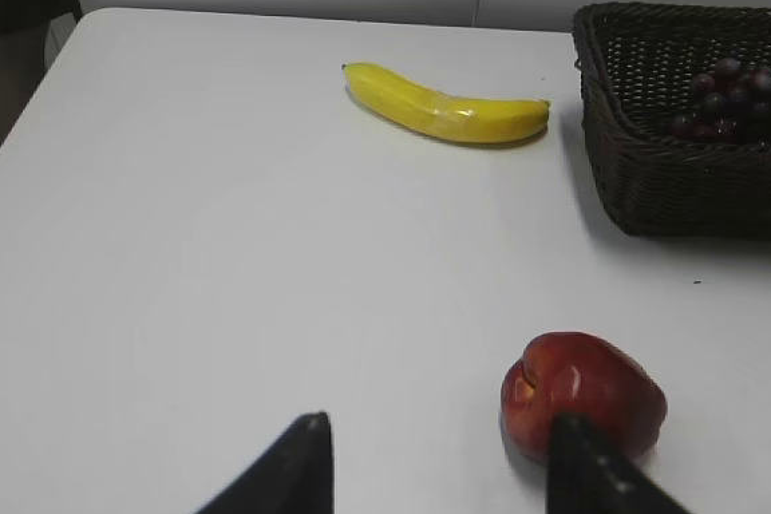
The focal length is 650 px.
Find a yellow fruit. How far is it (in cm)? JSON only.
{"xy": [430, 111], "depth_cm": 54.1}
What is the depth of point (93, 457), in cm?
36.0
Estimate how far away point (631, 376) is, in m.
0.34
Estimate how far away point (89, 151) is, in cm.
51.9
